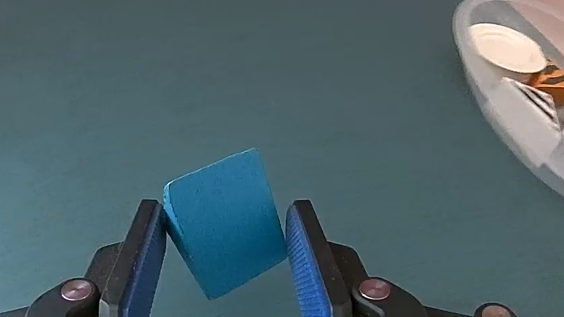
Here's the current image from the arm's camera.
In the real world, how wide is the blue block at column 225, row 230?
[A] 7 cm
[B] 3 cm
[B]
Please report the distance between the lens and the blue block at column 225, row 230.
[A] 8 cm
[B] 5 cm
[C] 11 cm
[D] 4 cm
[C]
